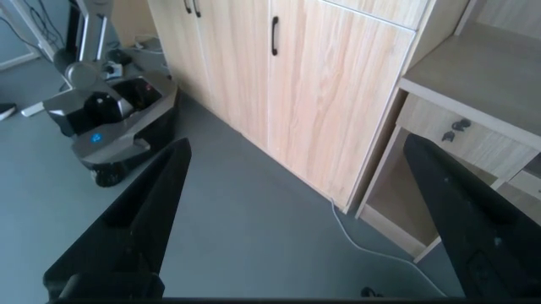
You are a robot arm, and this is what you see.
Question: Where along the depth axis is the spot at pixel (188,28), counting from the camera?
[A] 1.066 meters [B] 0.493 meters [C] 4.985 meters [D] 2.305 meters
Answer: A

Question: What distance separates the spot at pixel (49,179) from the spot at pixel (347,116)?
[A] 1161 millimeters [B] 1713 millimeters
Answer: A

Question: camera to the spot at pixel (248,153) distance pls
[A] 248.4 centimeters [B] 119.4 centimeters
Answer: B

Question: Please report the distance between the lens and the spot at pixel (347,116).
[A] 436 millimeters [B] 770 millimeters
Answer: B

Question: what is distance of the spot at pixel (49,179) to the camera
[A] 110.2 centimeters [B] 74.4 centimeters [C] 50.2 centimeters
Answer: A

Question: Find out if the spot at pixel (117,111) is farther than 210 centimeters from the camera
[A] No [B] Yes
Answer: A

